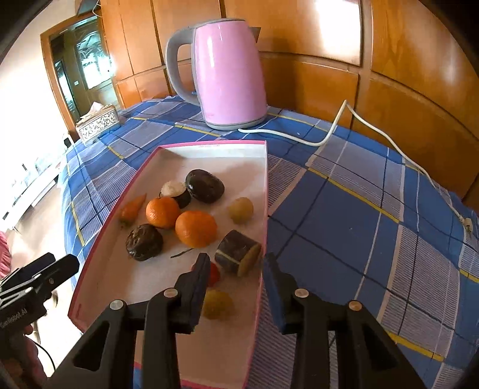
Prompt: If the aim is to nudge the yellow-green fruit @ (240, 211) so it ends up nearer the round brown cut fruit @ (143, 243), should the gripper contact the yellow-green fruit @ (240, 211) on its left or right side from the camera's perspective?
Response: right

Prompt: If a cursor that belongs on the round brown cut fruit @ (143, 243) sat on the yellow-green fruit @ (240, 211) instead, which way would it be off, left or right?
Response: right

